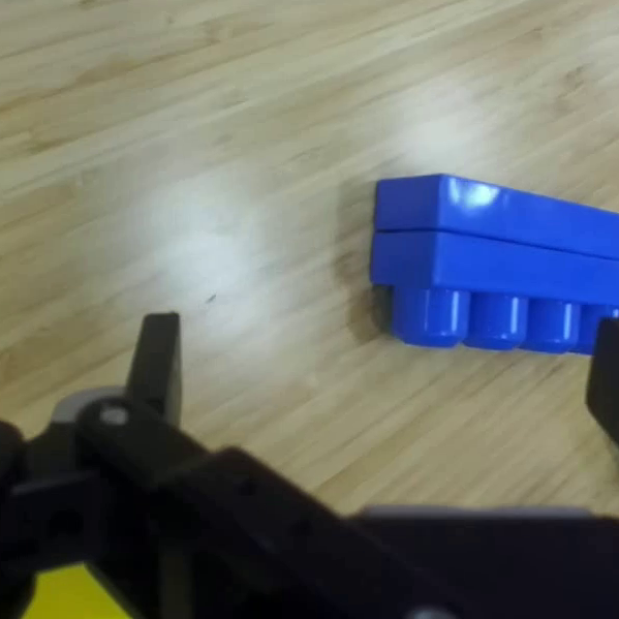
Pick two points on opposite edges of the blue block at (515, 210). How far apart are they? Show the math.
Real size ~ 1.9 cm
Endpoints: (512, 241), (518, 191)
Apparent size = sqrt((518 - 512)**2 + (241 - 191)**2) = 50 px
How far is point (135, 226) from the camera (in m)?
0.227
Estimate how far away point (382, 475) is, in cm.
28.4
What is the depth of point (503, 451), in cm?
32.5
